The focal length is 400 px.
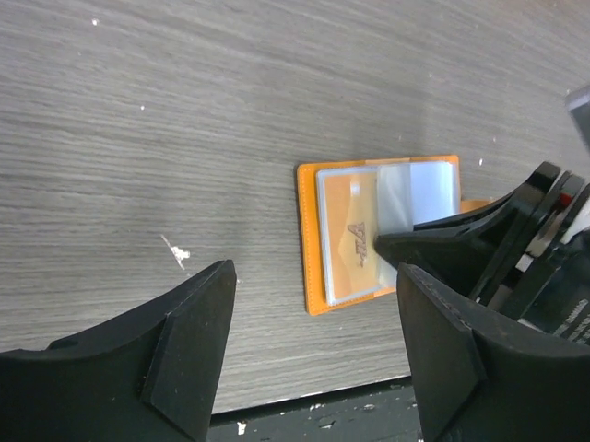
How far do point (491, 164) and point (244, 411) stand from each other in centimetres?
30.1

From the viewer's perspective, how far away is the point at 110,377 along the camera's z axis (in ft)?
0.210

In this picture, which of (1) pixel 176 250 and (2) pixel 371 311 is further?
(2) pixel 371 311

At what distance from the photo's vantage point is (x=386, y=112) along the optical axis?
30.0cm

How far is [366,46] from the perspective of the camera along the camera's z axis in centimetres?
28.8

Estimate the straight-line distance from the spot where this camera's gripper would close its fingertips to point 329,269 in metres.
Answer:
0.128

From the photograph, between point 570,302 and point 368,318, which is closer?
point 570,302

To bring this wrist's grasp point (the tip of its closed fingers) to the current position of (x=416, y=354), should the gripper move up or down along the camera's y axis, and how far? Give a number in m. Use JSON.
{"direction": "down", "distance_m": 0.021}

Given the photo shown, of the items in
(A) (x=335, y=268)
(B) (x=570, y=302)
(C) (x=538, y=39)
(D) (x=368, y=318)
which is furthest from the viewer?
(C) (x=538, y=39)

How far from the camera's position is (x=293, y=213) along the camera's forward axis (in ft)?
0.879

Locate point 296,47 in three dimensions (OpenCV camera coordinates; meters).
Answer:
(0.001, -0.114, 0.261)

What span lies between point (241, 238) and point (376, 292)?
114 millimetres

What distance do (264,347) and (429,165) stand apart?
18.8cm

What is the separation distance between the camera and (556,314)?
0.628 ft

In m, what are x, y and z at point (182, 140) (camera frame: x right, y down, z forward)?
(-0.064, -0.046, 0.231)

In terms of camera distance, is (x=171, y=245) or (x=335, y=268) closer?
(x=171, y=245)

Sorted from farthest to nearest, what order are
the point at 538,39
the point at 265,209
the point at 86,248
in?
the point at 538,39, the point at 265,209, the point at 86,248

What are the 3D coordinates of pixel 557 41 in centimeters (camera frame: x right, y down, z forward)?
(28.1, -19.3, 40.5)

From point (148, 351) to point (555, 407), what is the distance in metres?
0.069

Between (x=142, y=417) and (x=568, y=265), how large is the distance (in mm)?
197

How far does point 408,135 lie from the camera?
0.312 meters

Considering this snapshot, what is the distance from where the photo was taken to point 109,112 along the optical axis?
0.213m

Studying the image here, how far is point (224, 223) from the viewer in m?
0.245

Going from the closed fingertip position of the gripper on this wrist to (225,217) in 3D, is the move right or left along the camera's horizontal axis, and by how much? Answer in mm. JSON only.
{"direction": "left", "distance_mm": 49}

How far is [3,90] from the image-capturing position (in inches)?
7.57

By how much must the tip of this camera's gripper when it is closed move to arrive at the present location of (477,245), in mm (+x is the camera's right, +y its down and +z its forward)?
(93, -5, 63)

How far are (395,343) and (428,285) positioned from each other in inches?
8.95
